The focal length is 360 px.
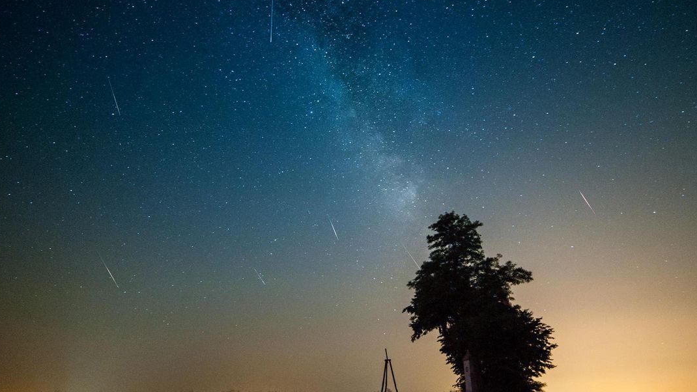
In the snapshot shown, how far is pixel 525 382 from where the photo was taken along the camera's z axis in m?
22.7

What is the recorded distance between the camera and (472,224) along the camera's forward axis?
29159 mm

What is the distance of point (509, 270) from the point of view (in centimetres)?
2737

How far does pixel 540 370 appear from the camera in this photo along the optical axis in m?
22.6

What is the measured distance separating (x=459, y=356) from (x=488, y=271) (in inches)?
252

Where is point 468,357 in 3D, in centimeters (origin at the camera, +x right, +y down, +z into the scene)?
(779, 1067, 2447)

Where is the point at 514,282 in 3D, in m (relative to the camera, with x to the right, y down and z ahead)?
(11.86, 6.35, 27.10)

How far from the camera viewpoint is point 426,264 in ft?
96.5

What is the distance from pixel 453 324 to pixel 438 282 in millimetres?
3007

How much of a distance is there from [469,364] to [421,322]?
4.60m

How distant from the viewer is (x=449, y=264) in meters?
28.4

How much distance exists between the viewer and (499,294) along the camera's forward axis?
26.2 m

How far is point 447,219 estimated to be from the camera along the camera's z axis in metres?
30.0

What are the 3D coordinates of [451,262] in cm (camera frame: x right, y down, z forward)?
(784, 521, 2848)

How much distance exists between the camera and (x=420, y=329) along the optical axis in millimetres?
28153
